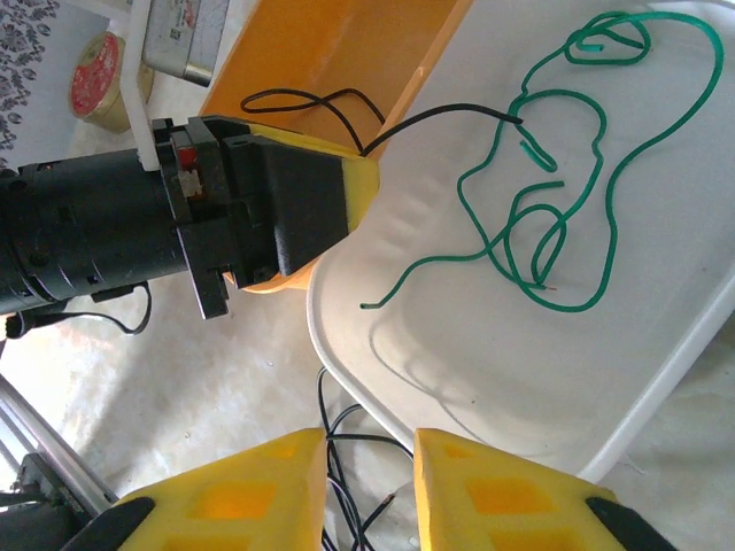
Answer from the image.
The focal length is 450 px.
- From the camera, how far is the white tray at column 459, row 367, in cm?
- 25.9cm.
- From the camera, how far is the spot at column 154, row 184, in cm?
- 17.2cm.
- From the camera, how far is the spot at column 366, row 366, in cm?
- 28.6cm.
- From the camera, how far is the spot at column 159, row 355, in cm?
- 40.5cm.
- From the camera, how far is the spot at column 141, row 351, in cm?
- 41.8cm.
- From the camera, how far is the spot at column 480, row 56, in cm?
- 27.7cm.
